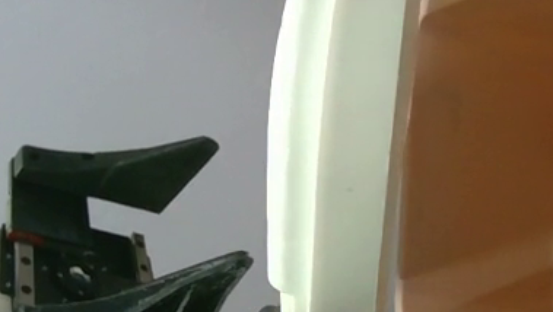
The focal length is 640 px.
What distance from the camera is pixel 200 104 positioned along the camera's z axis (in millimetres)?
700

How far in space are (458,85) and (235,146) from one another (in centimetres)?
36.7

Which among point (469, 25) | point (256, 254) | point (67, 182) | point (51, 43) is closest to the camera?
point (469, 25)

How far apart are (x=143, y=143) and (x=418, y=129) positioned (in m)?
0.391

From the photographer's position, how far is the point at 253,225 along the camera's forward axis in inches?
28.47

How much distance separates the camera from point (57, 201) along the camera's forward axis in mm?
412

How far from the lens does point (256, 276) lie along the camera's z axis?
73.3 centimetres

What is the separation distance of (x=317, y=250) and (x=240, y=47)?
2.048 ft

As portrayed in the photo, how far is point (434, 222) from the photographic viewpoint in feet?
1.265

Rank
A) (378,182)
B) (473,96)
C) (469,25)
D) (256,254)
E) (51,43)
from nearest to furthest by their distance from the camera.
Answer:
(378,182), (469,25), (473,96), (51,43), (256,254)

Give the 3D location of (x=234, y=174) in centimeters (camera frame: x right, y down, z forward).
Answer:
(-4.5, 2.1, 71.3)

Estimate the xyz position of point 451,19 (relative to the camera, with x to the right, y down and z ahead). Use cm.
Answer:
(9.9, -7.7, 34.9)

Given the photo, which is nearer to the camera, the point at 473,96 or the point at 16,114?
the point at 473,96

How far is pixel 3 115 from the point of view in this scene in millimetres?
676

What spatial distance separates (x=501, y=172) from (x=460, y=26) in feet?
0.317

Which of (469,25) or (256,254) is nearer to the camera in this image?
(469,25)

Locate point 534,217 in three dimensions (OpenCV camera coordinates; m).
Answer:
(0.166, 0.040, 0.392)

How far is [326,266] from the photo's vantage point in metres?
0.089

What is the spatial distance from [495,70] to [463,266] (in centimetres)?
12.3

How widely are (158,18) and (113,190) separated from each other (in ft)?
1.000

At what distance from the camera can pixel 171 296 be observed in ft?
1.169

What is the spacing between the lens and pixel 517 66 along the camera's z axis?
0.381m

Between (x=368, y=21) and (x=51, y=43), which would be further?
(x=51, y=43)
